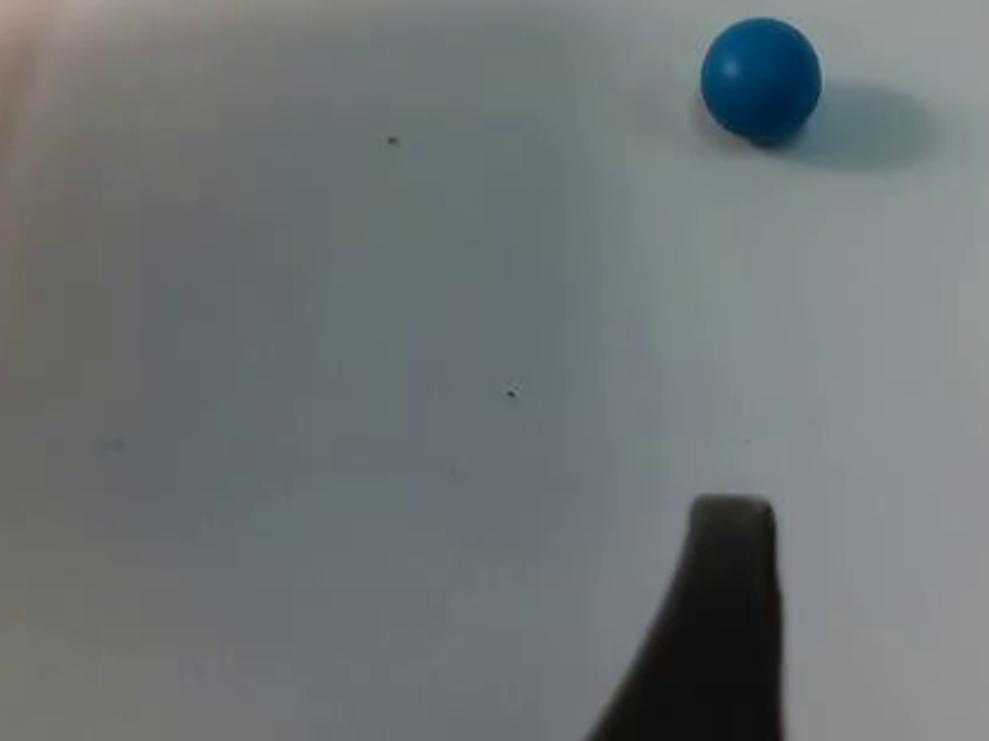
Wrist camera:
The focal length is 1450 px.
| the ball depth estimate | 49.6 cm |
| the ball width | 4.3 cm |
